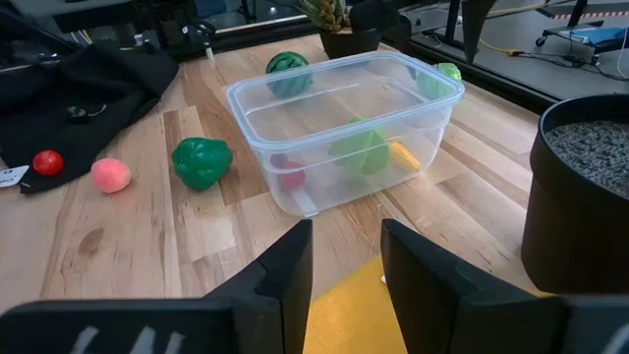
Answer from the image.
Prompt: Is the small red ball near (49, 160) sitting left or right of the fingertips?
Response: left

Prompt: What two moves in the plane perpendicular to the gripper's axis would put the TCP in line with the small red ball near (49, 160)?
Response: left: 29.0 cm; down: 4.3 cm

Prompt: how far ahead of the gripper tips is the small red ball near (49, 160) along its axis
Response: approximately 21.9 cm

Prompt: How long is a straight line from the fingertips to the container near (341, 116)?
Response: approximately 26.3 cm

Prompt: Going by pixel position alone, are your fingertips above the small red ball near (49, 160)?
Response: no

